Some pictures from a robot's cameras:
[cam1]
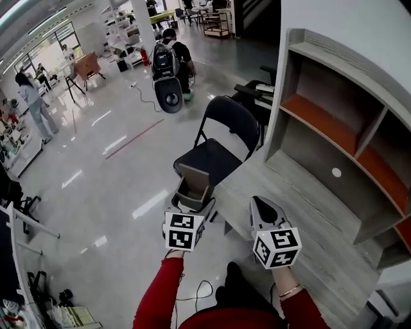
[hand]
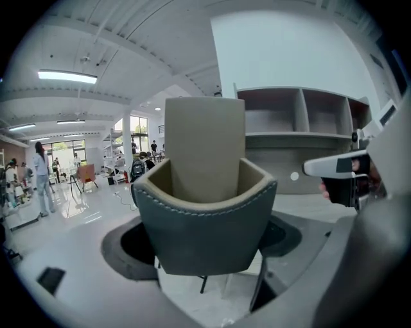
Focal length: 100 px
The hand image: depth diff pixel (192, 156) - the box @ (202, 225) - 5 centimetres
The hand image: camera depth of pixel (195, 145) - 11 centimetres
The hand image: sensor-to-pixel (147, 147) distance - 393 centimetres
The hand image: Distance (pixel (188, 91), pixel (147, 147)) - 298 centimetres
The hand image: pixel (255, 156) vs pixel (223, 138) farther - Pixel (255, 156)
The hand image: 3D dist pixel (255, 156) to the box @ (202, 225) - 50 centimetres
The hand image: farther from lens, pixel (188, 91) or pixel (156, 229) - Pixel (188, 91)
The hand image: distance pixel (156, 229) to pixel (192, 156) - 8 centimetres
